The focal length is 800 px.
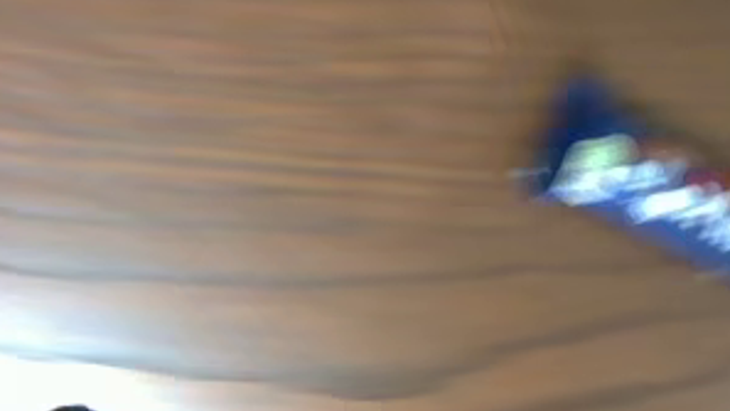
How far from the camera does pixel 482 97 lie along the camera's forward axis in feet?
0.812

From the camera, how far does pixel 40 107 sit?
0.245m

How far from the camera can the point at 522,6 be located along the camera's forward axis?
0.799 feet

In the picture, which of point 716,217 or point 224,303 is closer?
point 716,217

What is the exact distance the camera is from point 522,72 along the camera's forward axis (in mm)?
247

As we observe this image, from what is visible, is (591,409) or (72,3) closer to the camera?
(72,3)

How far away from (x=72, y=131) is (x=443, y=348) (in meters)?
0.130

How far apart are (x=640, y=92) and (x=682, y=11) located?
30 millimetres

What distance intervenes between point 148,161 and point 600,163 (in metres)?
0.135

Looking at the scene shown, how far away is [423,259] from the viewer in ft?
0.835

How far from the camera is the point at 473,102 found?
248 mm

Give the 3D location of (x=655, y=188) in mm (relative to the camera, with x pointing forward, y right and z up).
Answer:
(233, 89, 5)

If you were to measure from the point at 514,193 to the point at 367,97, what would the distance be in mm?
56

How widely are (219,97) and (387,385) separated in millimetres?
104

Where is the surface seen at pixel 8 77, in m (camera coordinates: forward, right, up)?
(0.243, -0.100, 0.037)

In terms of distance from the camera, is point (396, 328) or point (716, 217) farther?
point (396, 328)

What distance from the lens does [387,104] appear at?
0.810 feet

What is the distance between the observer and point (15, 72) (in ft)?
0.798

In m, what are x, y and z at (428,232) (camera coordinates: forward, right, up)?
(0.253, 0.021, -0.008)

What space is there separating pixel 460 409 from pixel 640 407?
0.062m

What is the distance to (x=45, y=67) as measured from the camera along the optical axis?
243 millimetres
